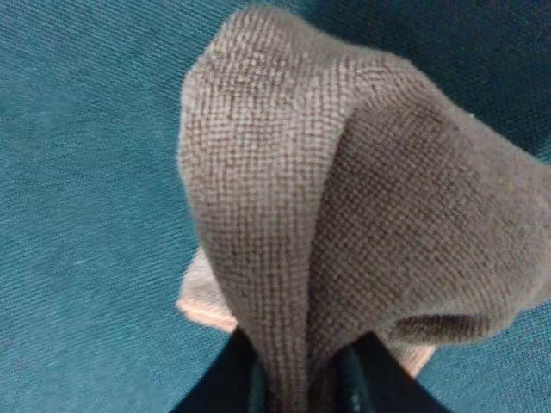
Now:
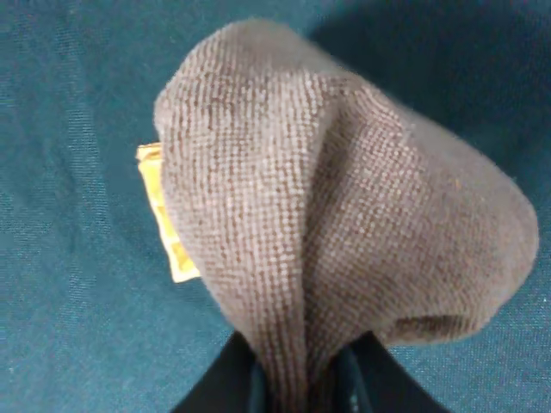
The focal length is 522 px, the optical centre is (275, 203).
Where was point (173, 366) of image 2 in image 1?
out of view
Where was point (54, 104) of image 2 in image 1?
out of view
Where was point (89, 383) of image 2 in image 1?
out of view
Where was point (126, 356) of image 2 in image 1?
out of view
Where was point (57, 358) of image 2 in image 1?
out of view
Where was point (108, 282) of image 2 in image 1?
out of view
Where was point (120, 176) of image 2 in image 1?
out of view
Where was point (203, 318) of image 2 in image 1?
out of view
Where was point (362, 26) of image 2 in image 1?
out of view
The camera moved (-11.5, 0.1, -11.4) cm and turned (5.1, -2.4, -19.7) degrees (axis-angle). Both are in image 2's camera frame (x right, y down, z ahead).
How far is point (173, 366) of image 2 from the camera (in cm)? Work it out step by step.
Same point in image 1: out of view, so can't triangulate
Depth ≈ 37.5 cm
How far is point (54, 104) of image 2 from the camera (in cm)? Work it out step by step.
Same point in image 1: out of view, so can't triangulate
Depth ≈ 33.8 cm
